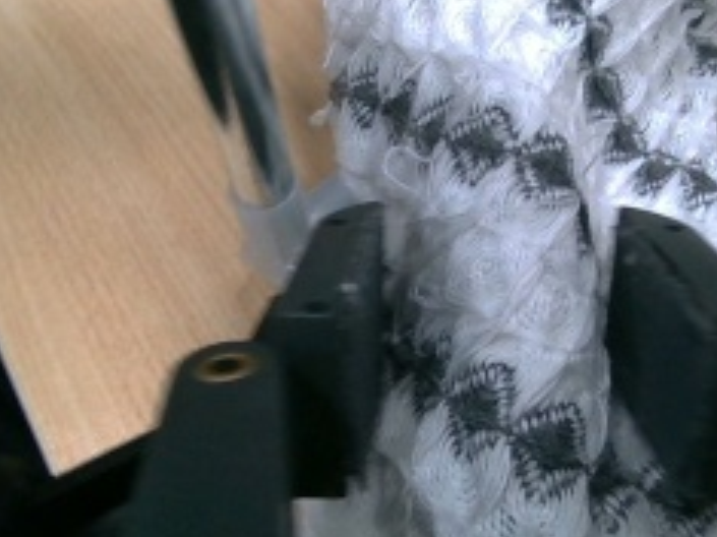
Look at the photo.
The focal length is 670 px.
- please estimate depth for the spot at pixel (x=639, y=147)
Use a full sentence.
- From the lens, the spot at pixel (x=639, y=147) is about 3.7 in away.
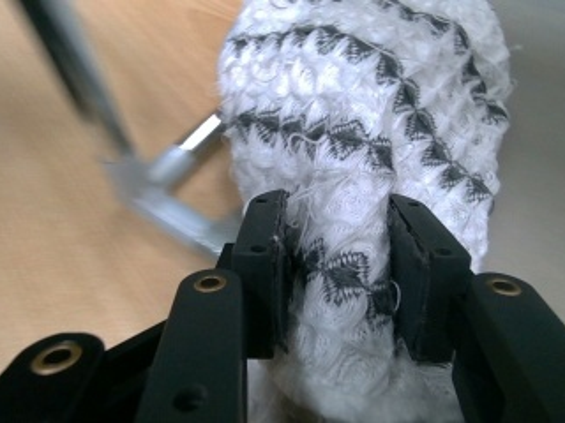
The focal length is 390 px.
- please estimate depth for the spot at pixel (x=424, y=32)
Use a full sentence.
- From the lens, the spot at pixel (x=424, y=32) is about 4.6 in away.
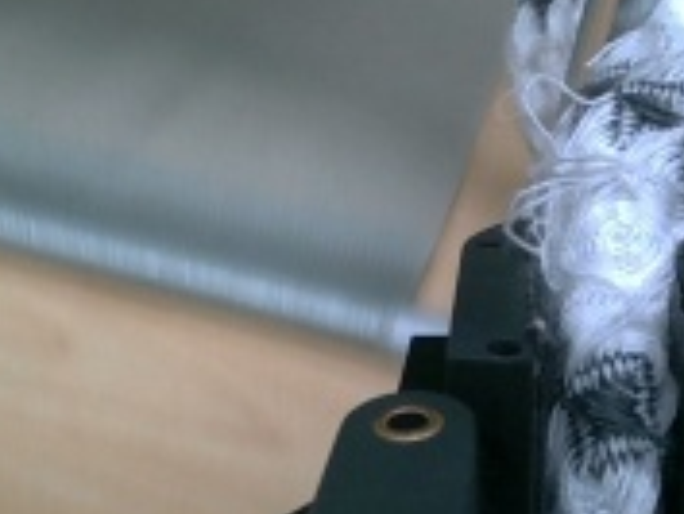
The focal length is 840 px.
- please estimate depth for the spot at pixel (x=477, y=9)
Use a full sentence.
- From the lens, the spot at pixel (x=477, y=9) is about 10.4 in away.
